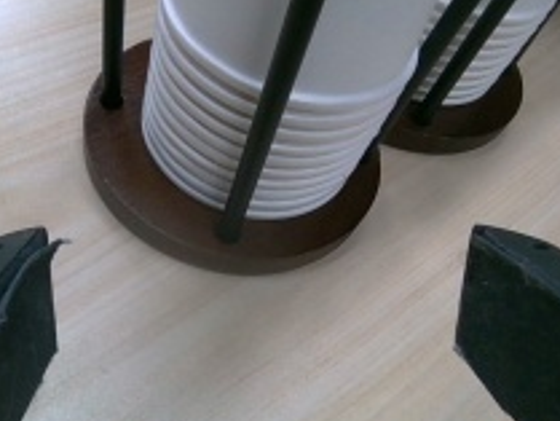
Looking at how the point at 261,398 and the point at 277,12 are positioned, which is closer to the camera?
the point at 277,12

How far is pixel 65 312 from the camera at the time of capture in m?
0.162

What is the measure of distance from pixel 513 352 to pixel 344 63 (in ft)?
0.263

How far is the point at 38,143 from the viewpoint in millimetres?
194

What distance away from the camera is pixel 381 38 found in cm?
14.5

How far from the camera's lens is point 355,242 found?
8.25 inches

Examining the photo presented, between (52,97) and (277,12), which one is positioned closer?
(277,12)

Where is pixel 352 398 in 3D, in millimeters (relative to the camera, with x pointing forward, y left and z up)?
(175, -21, -56)

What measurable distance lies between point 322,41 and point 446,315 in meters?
0.109

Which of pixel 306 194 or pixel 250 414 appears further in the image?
pixel 306 194

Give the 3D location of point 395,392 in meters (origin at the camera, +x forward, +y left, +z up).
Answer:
(0.180, -0.034, -0.055)

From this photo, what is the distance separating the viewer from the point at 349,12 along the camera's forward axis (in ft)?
0.438

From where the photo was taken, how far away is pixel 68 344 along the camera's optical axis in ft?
0.515

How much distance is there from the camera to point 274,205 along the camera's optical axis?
182 mm

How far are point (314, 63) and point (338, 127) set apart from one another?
24mm

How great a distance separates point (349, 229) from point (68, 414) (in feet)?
0.346

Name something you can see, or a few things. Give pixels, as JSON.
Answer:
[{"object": "wire holder", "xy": [229, 205]}]

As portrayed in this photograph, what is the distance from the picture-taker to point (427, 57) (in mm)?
182
